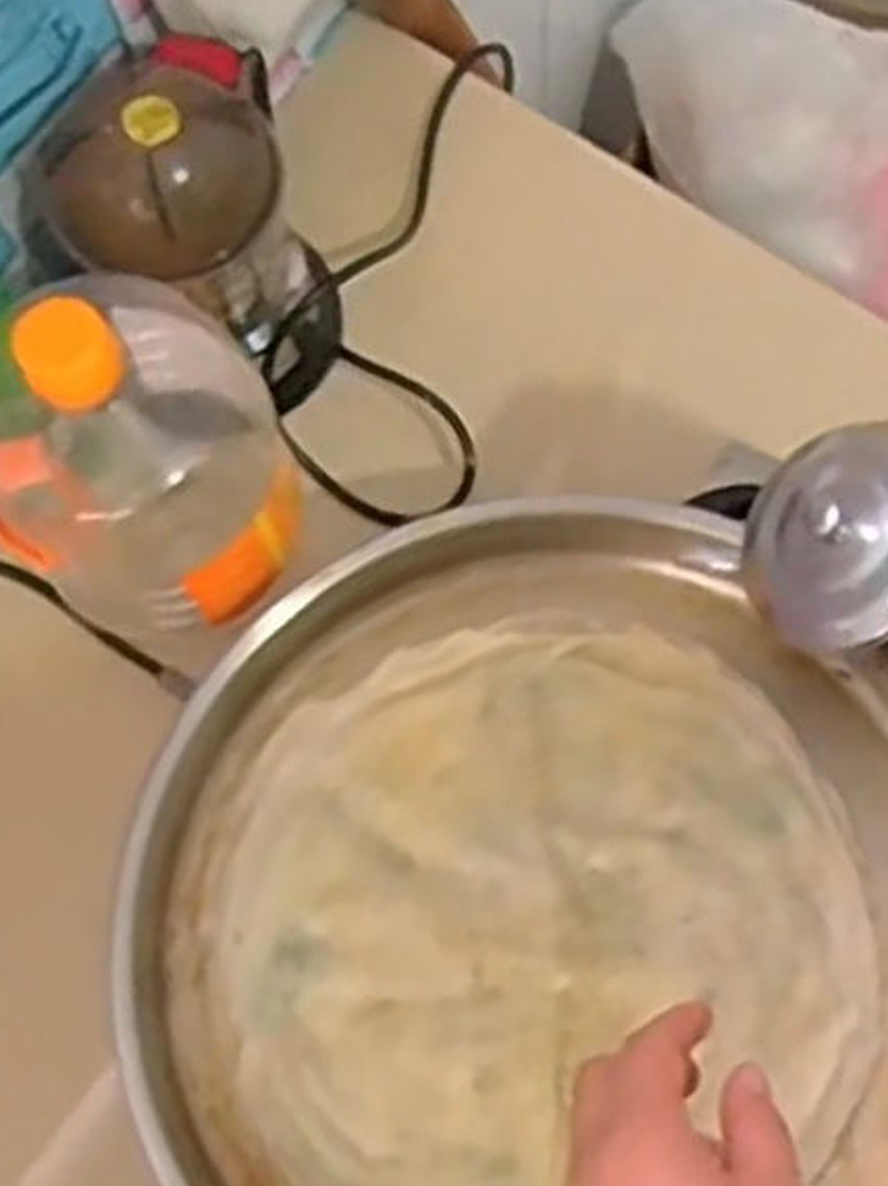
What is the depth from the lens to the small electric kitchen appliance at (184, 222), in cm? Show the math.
Edges: (127, 47), (288, 412)
Physical size across the line of sight ≈ 18.4 cm
Size in the image = √((288 − 127)² + (412 − 47)²) = 399 px
Focal length ≈ 1590 px
Depth = focal length × physical size / size in the image = 1590 × 18.4 / 399 = 73.3 cm
